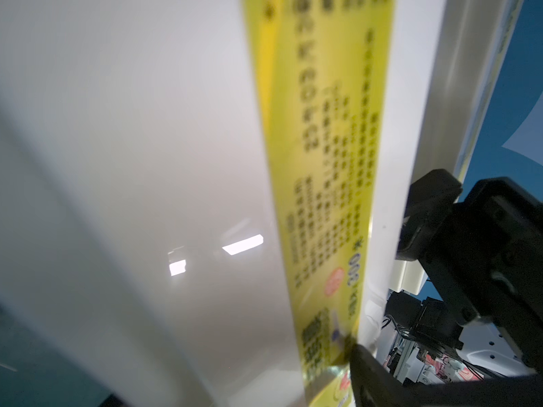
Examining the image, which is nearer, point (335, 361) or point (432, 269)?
point (335, 361)

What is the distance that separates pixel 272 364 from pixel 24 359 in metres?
0.11

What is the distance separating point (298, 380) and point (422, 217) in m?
0.11

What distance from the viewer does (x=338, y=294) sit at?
0.255ft

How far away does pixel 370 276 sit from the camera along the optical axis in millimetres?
85

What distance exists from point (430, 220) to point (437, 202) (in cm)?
1.2

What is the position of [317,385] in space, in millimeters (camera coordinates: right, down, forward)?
(18, 69, 89)

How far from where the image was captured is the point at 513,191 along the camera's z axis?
12.6 cm

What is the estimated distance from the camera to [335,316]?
0.265 ft

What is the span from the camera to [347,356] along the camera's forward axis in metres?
0.09

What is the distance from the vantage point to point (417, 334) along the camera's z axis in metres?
0.44

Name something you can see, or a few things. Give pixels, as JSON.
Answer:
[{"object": "yellow label strip", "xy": [324, 177]}]

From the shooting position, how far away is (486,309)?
0.12m

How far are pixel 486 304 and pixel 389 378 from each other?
0.09m

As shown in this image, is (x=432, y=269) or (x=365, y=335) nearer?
(x=365, y=335)

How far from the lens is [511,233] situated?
0.390 ft

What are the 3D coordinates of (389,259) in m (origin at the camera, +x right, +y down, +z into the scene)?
(0.047, 0.021, 0.093)
